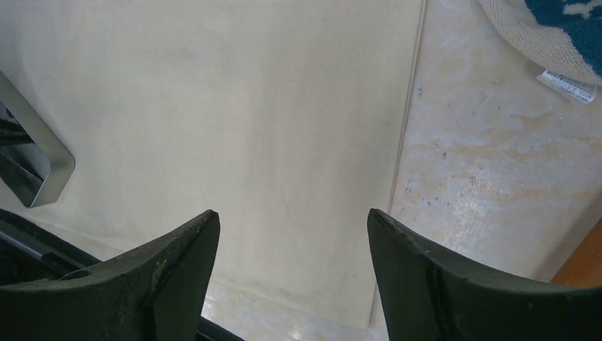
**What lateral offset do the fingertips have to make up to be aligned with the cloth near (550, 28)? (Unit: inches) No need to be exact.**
7 in to the right

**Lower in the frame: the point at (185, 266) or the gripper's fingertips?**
the point at (185, 266)

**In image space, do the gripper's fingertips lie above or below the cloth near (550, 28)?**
below

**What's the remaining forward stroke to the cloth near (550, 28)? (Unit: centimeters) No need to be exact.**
12 cm

